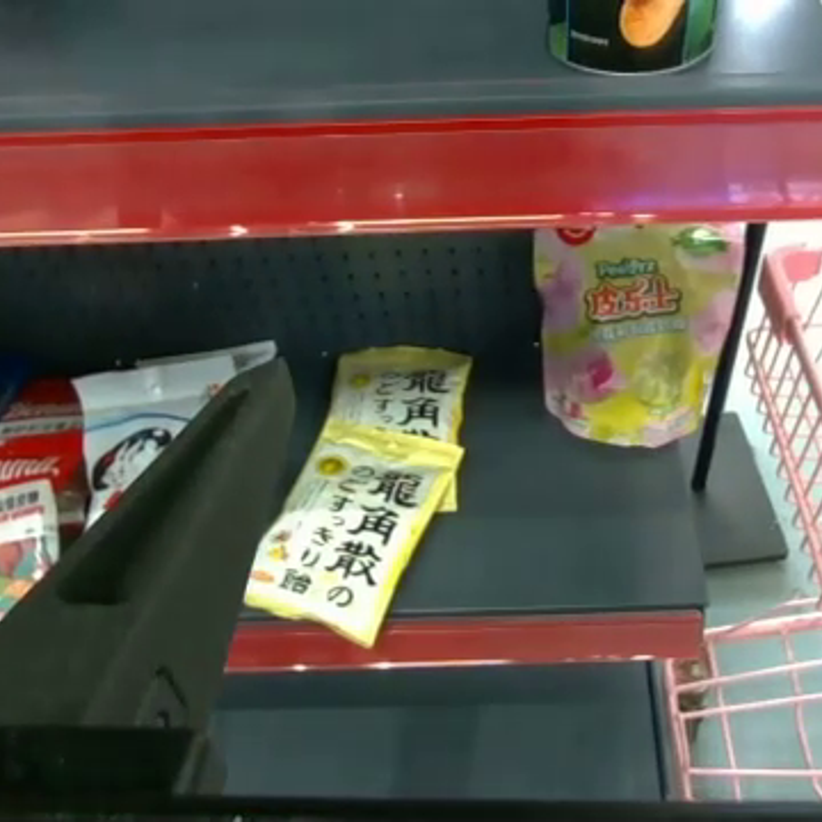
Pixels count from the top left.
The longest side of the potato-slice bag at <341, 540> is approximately 177 millimetres.
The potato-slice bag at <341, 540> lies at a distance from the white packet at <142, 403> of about 233 millimetres.
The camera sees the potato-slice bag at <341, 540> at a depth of 607 millimetres.
